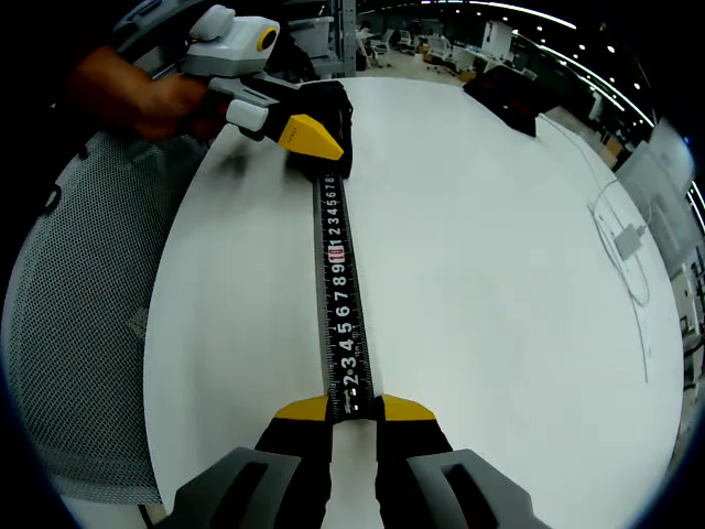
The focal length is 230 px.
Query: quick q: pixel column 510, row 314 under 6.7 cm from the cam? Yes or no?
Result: No.
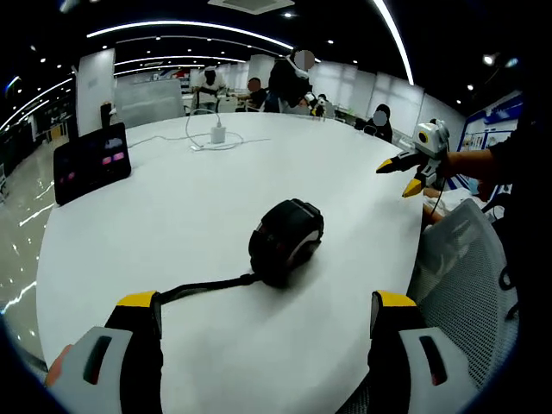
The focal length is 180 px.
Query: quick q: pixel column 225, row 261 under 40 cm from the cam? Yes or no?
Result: Yes.
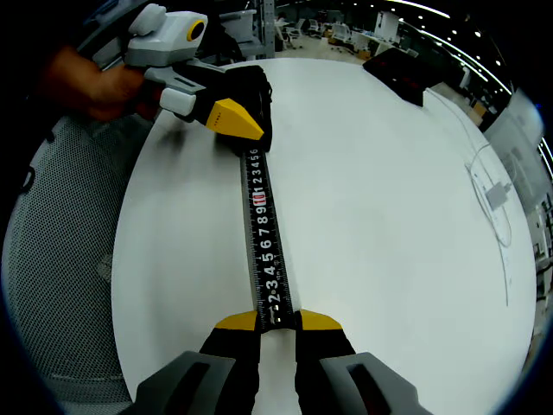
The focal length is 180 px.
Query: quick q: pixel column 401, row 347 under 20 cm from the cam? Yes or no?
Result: Yes.
